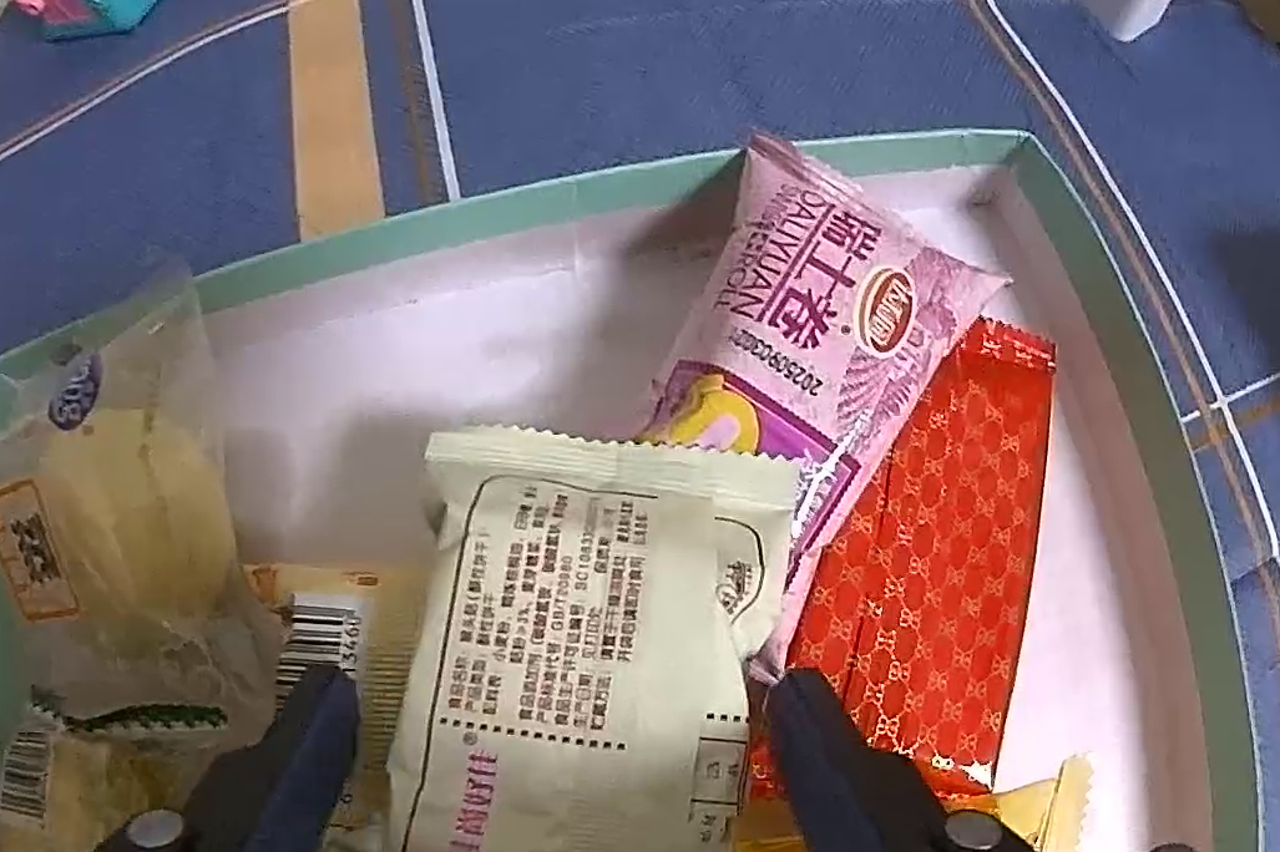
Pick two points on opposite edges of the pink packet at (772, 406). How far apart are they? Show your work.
True size ≈ 4.4 cm
Edges: (674, 349), (877, 467)
Apparent size = √((877 − 674)² + (467 − 349)²) = 235 px
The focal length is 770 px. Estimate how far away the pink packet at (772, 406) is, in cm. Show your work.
Depth = focal length × true size / apparent size = 770 × 4.4 / 235 = 14.4 cm
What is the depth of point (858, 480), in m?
0.13
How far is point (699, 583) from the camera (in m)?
0.11
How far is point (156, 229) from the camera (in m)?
0.21
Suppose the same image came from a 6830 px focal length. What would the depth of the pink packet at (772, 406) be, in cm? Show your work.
Depth = focal length × true size / apparent size = 6830 × 4.4 / 235 = 127.9 cm
